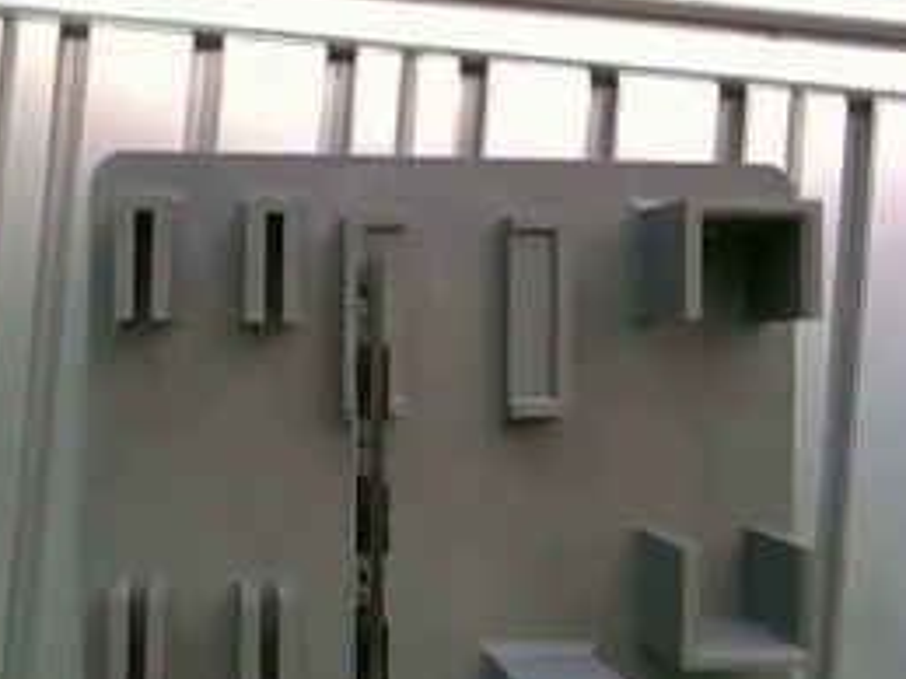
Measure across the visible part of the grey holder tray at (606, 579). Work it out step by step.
Real span ~ 20.0 cm
Opposite edges: (88, 537), (809, 551)
Apparent span = sqrt((809 - 88)**2 + (551 - 537)**2) = 721 px
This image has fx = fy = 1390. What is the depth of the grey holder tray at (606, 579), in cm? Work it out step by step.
Depth = focal length * real span / apparent span = 1390 * 20.0 / 721 = 38.6 cm
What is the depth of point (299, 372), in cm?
40.2
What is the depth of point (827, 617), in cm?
41.5
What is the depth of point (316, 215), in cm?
40.2
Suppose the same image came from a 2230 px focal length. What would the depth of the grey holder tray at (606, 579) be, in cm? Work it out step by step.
Depth = focal length * real span / apparent span = 2230 * 20.0 / 721 = 61.9 cm
